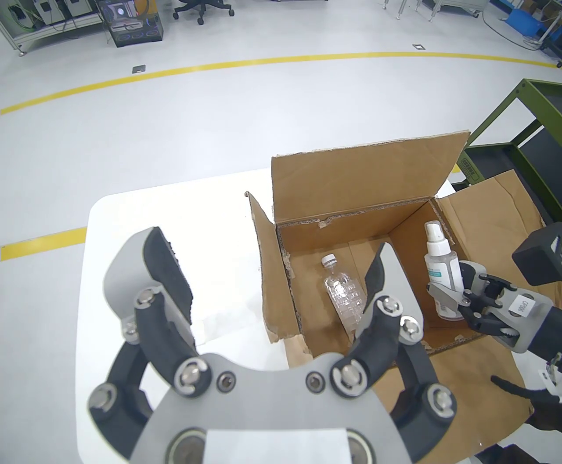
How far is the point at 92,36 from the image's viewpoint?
2.008 meters

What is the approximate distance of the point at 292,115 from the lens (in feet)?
5.235

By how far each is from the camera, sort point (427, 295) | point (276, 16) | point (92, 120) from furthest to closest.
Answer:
1. point (276, 16)
2. point (92, 120)
3. point (427, 295)

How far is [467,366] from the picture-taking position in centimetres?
26.4

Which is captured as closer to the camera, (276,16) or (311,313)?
(311,313)

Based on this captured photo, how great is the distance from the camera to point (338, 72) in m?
1.860

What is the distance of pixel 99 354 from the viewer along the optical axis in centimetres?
39.5

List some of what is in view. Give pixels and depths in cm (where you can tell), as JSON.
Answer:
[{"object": "green metal rack", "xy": [518, 140]}, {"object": "open cardboard box", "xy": [307, 237], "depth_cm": 41.7}, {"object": "clear spray bottle", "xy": [441, 269]}, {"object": "clear plastic bottle", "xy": [344, 296]}]

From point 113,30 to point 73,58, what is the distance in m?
0.488

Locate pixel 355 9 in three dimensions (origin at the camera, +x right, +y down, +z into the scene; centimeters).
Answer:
(107.4, -295.9, 251.0)

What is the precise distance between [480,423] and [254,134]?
5.385ft

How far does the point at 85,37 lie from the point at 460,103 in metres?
3.891

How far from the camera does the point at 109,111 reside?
1.540 metres

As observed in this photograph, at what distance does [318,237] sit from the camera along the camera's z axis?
0.430 metres

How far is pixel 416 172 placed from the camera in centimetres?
32.0

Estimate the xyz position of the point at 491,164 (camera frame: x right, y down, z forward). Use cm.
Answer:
(99.0, -32.1, 88.4)

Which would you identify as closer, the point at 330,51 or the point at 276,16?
the point at 330,51

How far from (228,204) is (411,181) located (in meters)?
0.399
